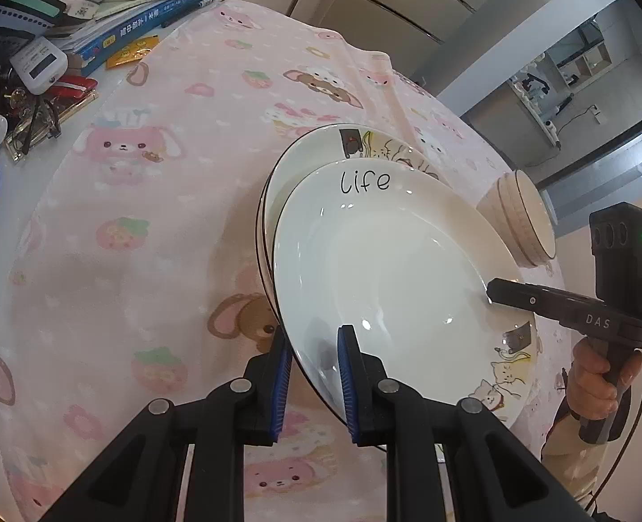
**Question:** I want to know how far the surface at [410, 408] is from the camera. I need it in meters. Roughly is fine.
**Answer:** 0.07 meters

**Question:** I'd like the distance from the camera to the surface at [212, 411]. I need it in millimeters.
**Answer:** 63 millimeters

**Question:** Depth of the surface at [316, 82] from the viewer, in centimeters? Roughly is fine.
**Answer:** 26 centimeters

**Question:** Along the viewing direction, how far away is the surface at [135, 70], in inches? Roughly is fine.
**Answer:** 6 inches

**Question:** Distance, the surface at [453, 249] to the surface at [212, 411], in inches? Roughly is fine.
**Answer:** 8 inches

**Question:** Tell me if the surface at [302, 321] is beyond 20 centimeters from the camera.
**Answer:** no

